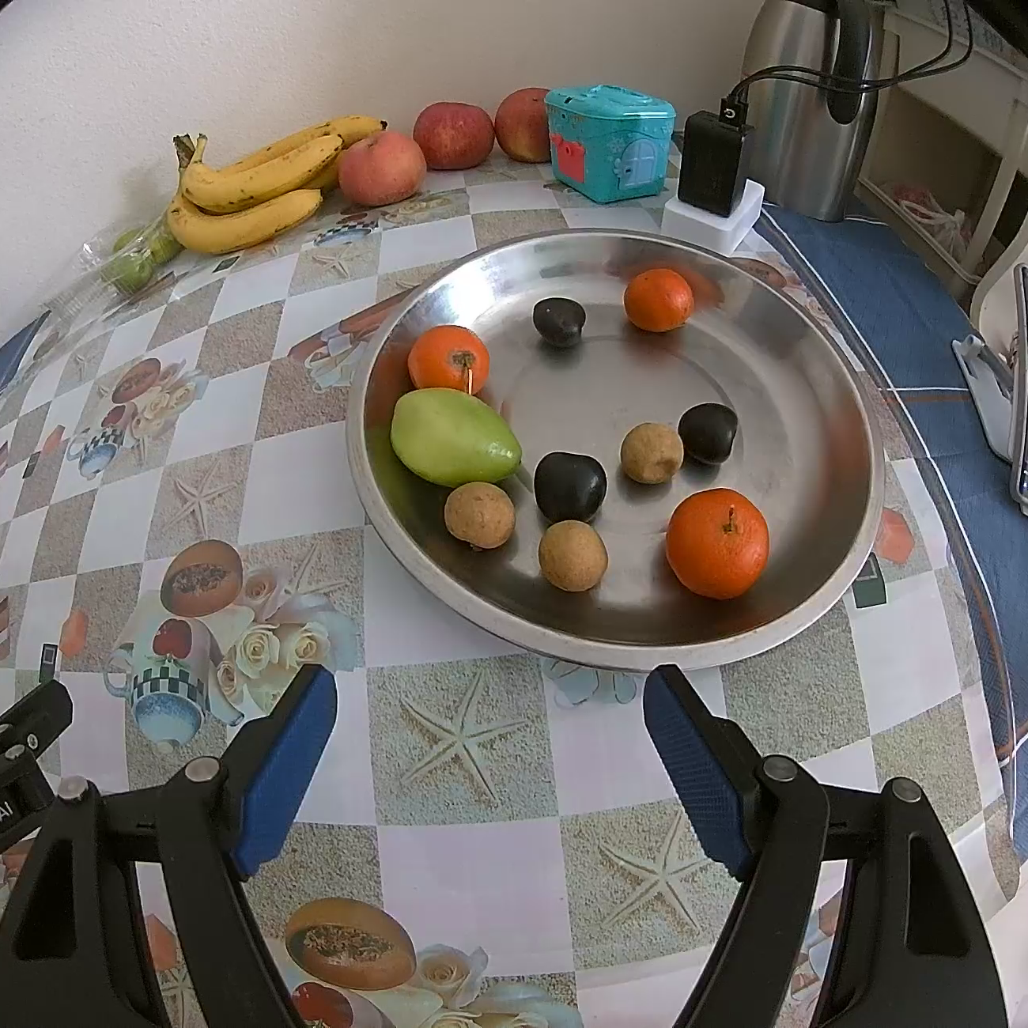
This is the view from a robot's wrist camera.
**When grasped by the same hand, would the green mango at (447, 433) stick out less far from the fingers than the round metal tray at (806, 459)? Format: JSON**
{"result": "yes"}

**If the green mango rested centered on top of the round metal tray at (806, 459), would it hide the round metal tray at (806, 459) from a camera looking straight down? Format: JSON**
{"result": "no"}

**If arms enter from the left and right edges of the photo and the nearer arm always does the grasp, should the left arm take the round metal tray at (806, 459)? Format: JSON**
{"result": "no"}

